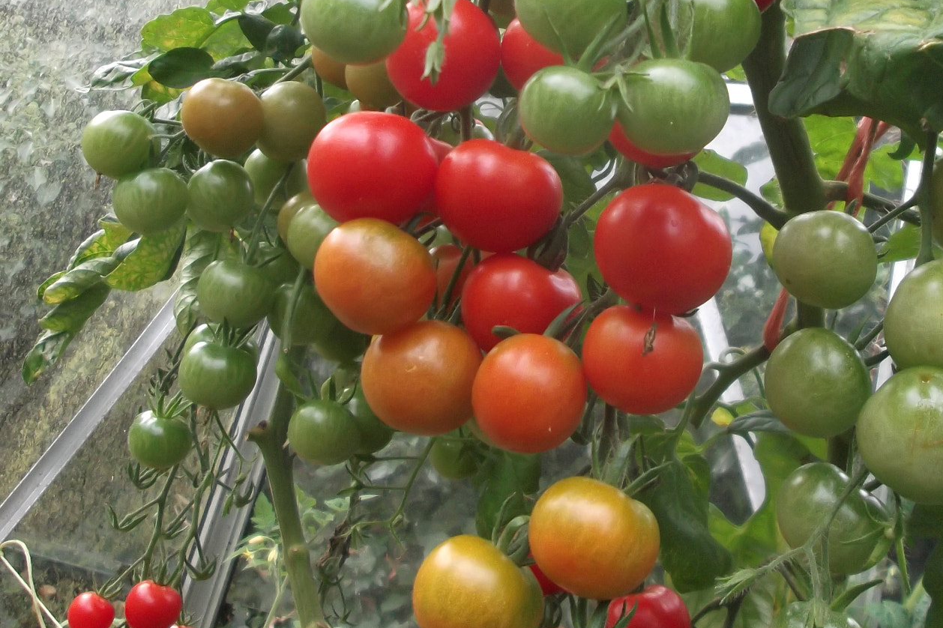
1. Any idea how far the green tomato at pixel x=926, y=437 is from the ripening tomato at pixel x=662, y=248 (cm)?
Around 10.7 cm.
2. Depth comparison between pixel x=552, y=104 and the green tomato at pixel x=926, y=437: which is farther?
The green tomato at pixel x=926, y=437, it's more distant.
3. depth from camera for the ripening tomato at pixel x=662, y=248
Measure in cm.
About 41.8 cm from the camera.
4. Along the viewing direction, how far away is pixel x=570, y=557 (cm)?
38.8 cm from the camera.
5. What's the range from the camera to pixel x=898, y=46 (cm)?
Estimated at 35.8 cm.
